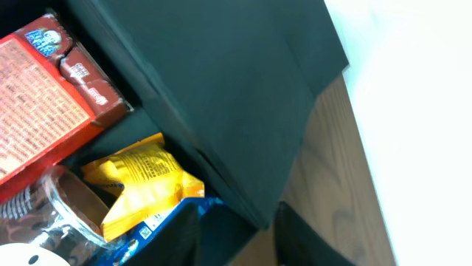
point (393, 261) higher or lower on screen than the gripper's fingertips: lower
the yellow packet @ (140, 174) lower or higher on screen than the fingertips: higher
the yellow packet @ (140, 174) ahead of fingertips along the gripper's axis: 5.7 centimetres
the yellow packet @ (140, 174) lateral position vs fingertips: left 6.1 centimetres
